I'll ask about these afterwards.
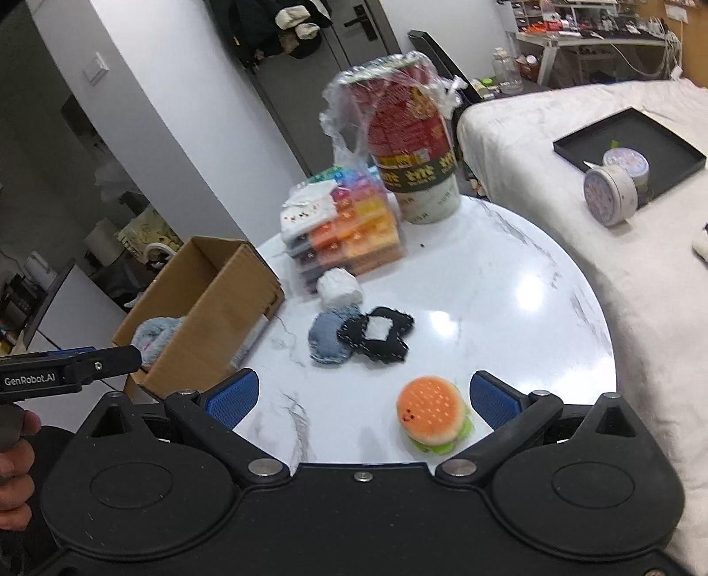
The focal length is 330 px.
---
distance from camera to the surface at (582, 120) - 85.0 cm.
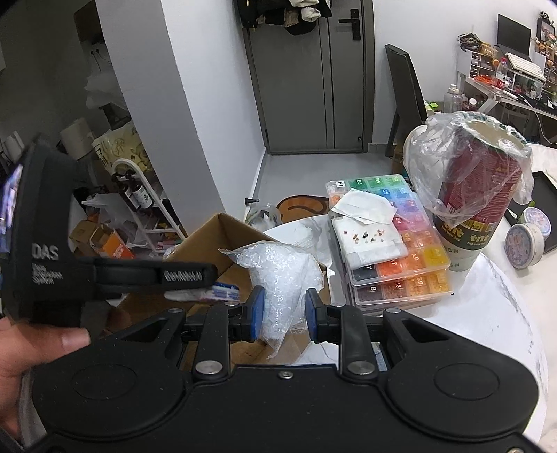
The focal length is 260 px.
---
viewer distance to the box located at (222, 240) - 33.2 cm.
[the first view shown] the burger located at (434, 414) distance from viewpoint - 22.1 cm.
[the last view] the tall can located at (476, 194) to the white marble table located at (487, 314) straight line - 18.4 cm.
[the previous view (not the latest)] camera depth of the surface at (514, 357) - 25.8 cm.
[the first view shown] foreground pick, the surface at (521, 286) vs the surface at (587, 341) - The surface at (587, 341).
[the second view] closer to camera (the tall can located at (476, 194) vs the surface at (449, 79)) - The tall can located at (476, 194).
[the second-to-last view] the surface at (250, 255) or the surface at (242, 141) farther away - The surface at (242, 141).
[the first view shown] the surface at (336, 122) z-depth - 33.8 cm.
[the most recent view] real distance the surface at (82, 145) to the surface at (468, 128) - 194.9 cm.
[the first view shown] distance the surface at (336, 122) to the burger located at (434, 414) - 31.4 cm.
